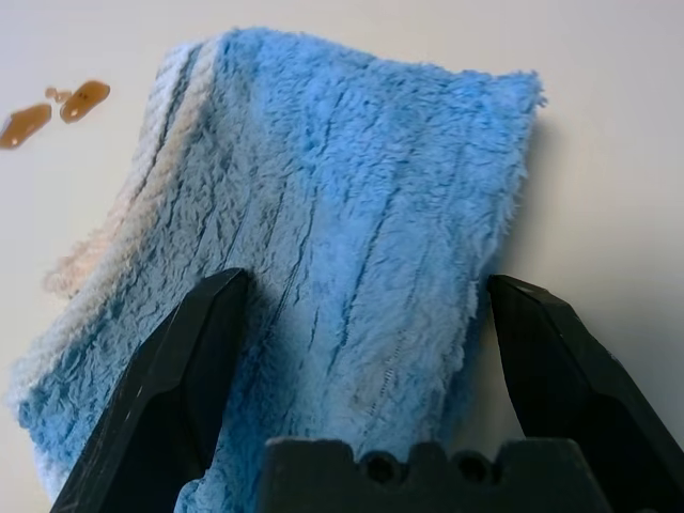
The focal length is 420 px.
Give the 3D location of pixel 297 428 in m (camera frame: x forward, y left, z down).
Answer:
(0.108, 0.010, 0.044)

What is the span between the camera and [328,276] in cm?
11.4

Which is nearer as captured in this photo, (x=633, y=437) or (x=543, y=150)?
(x=633, y=437)

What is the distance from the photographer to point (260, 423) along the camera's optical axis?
0.365ft

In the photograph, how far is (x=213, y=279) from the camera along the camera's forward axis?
107mm

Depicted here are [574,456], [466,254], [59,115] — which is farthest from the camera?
[59,115]

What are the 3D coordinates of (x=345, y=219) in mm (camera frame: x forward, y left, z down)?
(116, -3, -10)

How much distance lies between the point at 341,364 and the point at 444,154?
0.206ft

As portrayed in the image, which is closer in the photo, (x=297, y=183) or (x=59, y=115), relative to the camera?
(x=297, y=183)

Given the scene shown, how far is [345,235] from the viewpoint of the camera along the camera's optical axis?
0.115 meters

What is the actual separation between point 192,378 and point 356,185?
0.216ft

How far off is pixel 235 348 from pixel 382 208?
0.053 m

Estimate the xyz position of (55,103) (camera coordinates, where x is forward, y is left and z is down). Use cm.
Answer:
(18.9, 12.8, -7.0)

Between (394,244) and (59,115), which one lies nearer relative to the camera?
(394,244)

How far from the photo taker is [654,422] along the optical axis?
0.070 meters

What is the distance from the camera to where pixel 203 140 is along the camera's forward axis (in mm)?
129

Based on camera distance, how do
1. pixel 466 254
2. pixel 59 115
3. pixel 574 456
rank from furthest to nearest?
pixel 59 115 → pixel 466 254 → pixel 574 456

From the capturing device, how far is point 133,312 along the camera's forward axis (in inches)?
4.73

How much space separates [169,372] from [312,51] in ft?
0.339

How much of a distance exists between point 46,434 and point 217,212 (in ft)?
0.253

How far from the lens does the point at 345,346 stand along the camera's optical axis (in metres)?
0.108

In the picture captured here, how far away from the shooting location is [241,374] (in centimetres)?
11.4

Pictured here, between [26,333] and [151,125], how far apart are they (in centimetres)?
8.8
